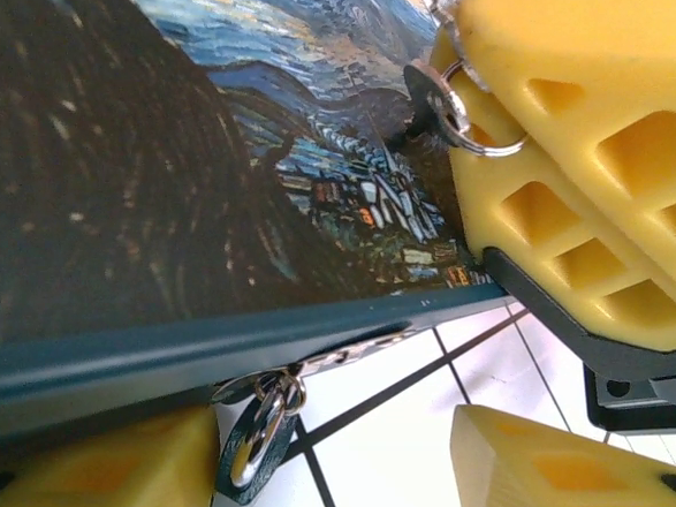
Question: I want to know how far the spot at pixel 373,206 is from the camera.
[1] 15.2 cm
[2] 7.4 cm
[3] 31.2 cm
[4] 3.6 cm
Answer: [2] 7.4 cm

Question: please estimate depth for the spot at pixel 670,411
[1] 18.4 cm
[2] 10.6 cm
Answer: [2] 10.6 cm

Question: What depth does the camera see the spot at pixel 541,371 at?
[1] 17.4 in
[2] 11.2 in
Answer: [2] 11.2 in

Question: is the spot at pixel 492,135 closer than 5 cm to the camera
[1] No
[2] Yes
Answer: [1] No

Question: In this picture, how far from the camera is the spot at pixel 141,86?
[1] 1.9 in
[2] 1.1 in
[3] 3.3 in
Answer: [1] 1.9 in

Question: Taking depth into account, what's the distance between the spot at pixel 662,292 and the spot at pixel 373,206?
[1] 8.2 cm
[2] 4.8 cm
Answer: [2] 4.8 cm

